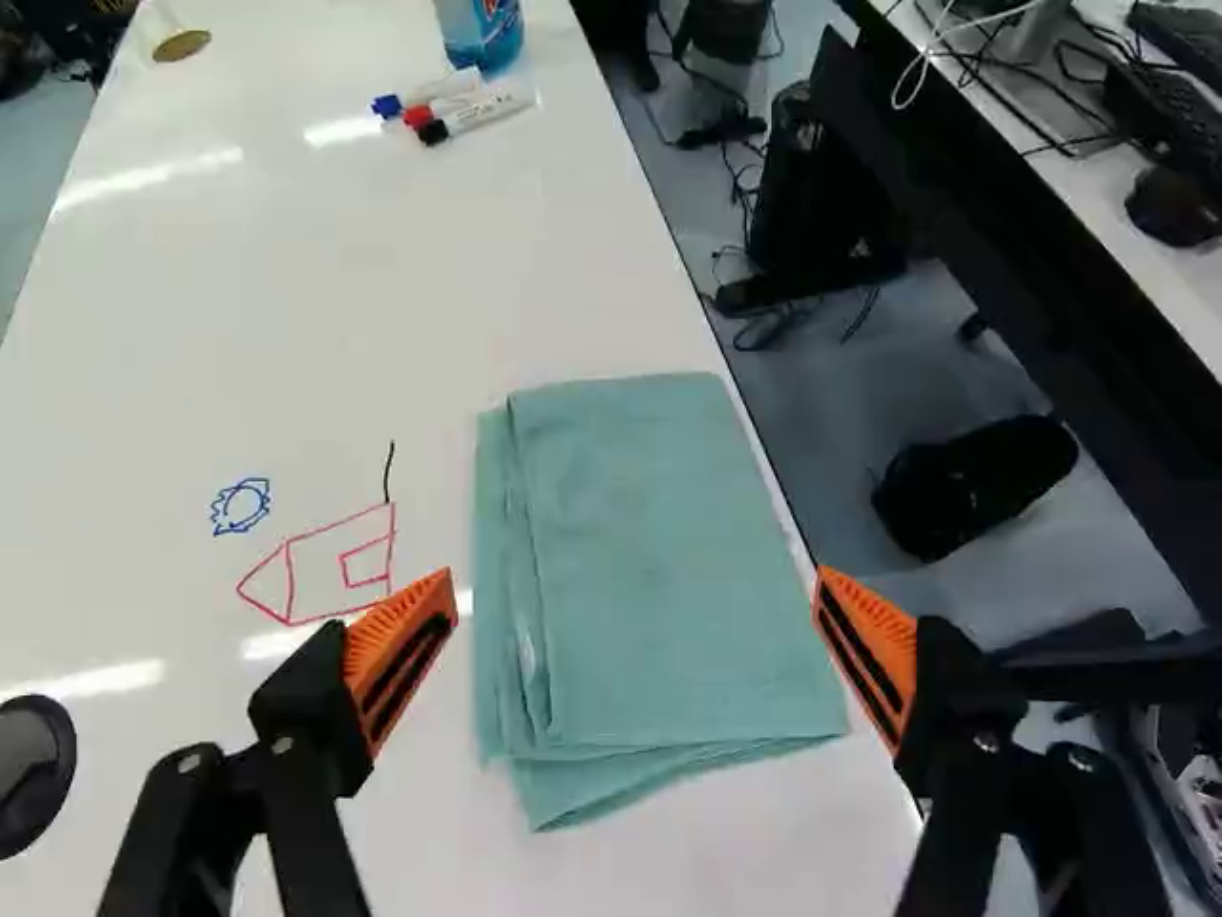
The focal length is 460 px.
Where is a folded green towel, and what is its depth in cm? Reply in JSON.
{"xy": [640, 497], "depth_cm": 29.3}
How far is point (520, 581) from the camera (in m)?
0.27
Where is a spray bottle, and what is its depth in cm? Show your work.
Location: (482, 31)
Opposite edges: (443, 37), (524, 37)
Apparent size = 524 - 443 = 81 px
Actual size ≈ 8.7 cm
Distance = focal length * actual size / apparent size = 460 * 8.7 / 81 = 49.4 cm
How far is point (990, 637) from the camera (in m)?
1.00
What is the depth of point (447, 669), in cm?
26.9
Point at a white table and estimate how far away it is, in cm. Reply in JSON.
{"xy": [287, 249], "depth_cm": 40.6}
